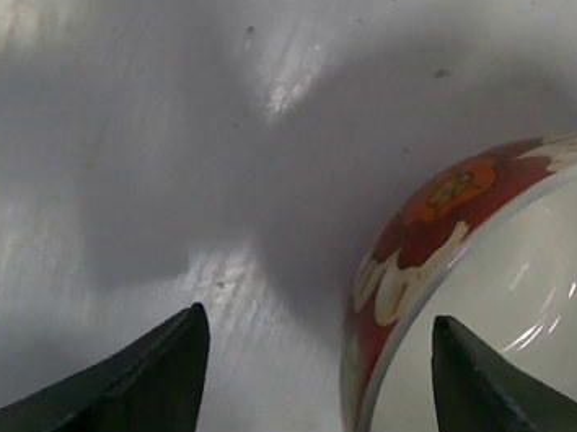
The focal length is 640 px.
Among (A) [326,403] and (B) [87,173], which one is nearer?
(B) [87,173]

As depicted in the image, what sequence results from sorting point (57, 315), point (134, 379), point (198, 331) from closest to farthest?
point (134, 379)
point (198, 331)
point (57, 315)

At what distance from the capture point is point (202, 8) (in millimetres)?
145

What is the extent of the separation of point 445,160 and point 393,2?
0.044m

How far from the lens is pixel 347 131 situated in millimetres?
163

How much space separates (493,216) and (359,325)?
0.122ft

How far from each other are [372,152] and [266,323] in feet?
0.181

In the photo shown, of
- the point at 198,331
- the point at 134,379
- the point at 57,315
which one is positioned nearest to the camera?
the point at 134,379

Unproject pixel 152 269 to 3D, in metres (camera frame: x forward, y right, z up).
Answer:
(0.163, -0.034, -0.014)

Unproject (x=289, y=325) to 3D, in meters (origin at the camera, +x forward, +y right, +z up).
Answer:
(0.179, 0.000, -0.031)

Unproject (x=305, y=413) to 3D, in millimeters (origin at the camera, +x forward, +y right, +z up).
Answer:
(191, 5, -60)

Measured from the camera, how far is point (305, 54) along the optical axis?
0.154 meters

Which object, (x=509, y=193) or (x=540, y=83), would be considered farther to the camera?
(x=540, y=83)

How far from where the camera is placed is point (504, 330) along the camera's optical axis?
0.187 metres

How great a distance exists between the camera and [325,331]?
7.18 inches

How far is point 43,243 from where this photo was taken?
6.08 inches

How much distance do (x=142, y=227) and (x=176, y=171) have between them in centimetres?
1.6

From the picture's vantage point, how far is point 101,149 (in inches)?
5.92

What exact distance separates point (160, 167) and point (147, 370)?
0.062 metres

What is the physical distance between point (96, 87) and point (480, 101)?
96mm

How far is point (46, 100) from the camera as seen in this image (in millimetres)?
144

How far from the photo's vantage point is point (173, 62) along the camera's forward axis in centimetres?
14.8

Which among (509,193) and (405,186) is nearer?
(509,193)
